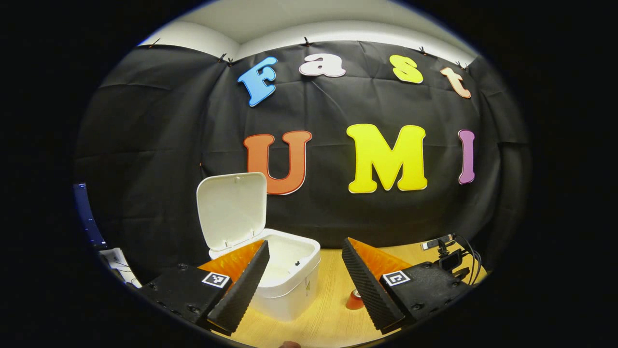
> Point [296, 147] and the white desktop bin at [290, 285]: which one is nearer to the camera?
Looks like the white desktop bin at [290, 285].
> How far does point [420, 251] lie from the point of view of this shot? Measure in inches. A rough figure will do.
Approximately 20 inches.
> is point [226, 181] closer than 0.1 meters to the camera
no
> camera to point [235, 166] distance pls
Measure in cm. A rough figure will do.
Around 64 centimeters.
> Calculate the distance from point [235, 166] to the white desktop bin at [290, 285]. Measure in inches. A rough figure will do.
About 23 inches, straight-line.
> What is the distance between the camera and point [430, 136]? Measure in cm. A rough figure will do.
47 centimeters.
